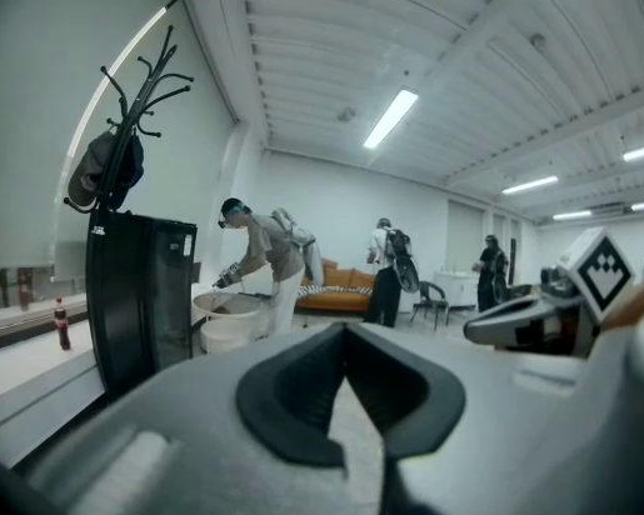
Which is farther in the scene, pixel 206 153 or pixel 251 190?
pixel 251 190

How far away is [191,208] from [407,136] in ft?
9.626

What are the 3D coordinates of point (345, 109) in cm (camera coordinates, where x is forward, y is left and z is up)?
(166.5, -24.2, 161.5)

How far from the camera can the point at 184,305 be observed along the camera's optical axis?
0.892m

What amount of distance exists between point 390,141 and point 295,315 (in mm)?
2973

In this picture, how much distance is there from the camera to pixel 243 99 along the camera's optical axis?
1.646 metres

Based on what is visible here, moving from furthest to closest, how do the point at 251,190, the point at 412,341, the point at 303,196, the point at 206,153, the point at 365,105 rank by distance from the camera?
the point at 303,196, the point at 251,190, the point at 365,105, the point at 206,153, the point at 412,341

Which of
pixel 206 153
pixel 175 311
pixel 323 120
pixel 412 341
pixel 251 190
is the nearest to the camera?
pixel 412 341

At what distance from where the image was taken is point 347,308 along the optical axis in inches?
105.50

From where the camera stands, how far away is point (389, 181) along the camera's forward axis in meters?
3.287

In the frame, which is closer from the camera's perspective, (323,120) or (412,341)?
(412,341)

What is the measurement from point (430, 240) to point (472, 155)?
1.809m

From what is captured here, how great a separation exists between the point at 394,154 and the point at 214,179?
111.72 inches

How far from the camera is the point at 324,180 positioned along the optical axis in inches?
123.81

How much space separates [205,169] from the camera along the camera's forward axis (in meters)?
1.691

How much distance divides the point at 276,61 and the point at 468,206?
15.396ft

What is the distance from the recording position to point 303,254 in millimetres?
1624

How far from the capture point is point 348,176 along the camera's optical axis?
3.188 metres

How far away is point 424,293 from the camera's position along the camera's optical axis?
2.681m

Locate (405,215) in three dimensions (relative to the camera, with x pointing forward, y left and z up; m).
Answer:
(3.370, -1.625, 0.786)

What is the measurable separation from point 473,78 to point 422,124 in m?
0.945

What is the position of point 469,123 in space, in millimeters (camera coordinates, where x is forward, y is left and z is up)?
(1590, -1867, 1644)

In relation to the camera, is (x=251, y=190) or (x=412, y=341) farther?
(x=251, y=190)
